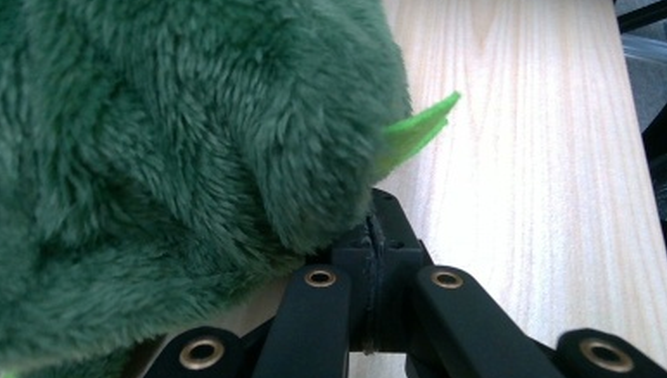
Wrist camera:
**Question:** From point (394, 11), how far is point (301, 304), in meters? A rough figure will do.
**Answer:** That's roughly 0.16 meters.

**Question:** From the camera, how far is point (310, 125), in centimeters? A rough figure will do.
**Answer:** Close to 7 centimeters.

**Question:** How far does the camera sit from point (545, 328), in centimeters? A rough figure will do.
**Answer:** 12 centimeters or so.

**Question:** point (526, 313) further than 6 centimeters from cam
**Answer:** yes

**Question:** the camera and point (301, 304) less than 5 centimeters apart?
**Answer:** no

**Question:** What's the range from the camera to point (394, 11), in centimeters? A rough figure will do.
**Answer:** I'd estimate 18 centimeters.

